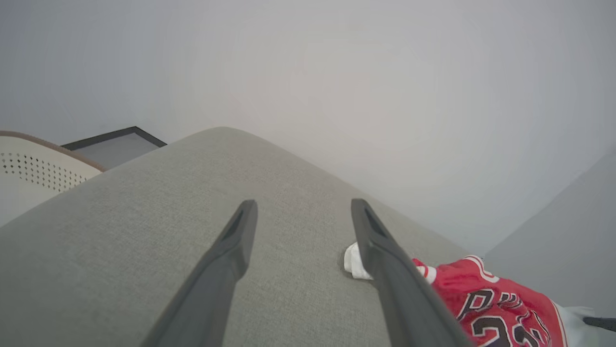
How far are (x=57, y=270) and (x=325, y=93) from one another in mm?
642

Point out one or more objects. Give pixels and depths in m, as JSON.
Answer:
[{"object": "garment", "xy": [491, 304], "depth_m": 0.267}]

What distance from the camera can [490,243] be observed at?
783 millimetres

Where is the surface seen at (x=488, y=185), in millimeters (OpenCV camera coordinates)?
(557, 60, 702)

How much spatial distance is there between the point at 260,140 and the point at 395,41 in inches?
16.87

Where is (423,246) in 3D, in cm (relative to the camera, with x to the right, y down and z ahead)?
(22.3, 15.2, 44.4)

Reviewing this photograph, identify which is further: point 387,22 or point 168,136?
point 168,136

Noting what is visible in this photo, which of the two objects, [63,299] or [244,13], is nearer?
[63,299]

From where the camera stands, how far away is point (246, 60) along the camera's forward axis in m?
0.708

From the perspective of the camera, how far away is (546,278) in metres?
0.791

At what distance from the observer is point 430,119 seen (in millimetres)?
657

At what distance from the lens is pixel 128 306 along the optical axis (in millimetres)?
200

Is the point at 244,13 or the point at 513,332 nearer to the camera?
the point at 513,332

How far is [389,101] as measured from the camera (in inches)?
25.99

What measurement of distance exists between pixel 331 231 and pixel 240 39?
0.617 metres

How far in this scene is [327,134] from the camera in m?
0.736

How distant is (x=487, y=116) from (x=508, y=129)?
7.2 centimetres

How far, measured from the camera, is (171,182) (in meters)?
0.331
